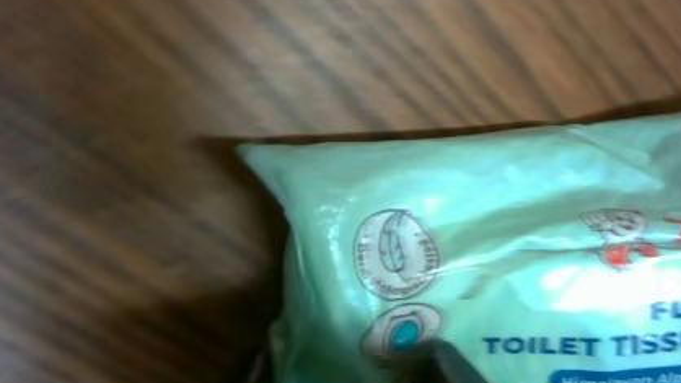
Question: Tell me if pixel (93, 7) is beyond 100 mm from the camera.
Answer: No

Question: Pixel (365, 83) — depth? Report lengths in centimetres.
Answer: About 9.9 cm

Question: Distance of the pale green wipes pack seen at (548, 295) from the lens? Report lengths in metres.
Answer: About 0.097 m

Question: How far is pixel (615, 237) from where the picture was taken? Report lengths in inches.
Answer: About 3.9 in

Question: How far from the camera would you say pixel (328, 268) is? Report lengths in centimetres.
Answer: About 9.0 cm

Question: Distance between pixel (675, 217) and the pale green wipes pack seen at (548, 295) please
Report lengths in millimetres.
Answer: About 31 mm

